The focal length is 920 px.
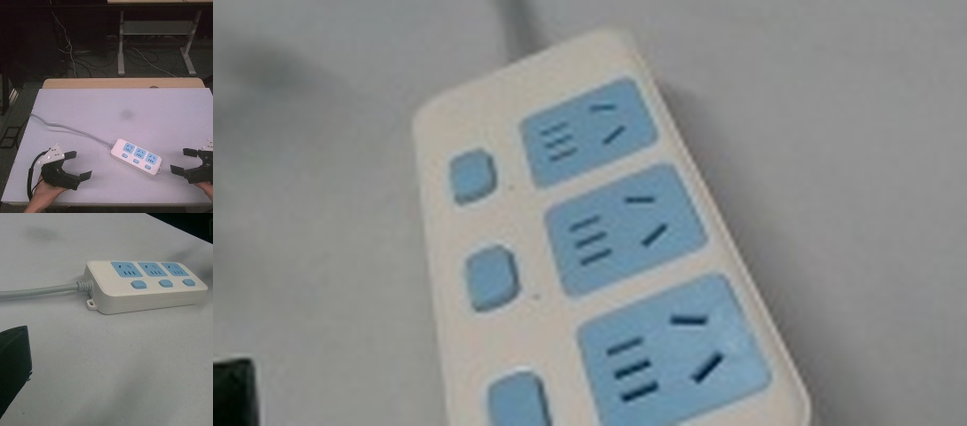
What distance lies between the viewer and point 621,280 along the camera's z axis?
0.671ft

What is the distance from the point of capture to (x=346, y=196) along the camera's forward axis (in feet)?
1.051

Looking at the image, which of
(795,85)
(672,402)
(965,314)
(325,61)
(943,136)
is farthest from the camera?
(325,61)

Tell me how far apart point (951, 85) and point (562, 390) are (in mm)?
147

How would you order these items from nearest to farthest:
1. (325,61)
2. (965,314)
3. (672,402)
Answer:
1. (672,402)
2. (965,314)
3. (325,61)

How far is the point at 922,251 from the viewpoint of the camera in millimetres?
221

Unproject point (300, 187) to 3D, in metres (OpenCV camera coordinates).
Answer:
(-0.104, -0.008, 0.335)

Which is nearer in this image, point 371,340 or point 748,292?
point 748,292

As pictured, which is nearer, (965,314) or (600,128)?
(965,314)

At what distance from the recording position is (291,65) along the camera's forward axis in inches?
16.04

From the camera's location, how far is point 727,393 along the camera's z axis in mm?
173

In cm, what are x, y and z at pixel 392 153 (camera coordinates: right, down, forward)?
(-6.9, -2.0, 33.0)

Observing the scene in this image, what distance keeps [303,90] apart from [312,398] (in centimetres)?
17.2

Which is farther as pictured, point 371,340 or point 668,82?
point 668,82

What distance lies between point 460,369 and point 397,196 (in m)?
0.120

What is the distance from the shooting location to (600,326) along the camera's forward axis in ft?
0.643

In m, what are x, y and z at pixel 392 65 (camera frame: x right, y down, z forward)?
(-0.078, -0.058, 0.377)

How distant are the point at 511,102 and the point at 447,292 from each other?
0.073 meters

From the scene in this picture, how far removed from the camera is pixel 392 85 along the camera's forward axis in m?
0.364

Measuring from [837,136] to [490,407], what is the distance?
0.130 metres

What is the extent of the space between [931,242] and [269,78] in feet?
0.962

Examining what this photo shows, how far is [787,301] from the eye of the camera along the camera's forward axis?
0.733 feet

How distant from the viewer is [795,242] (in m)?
0.236
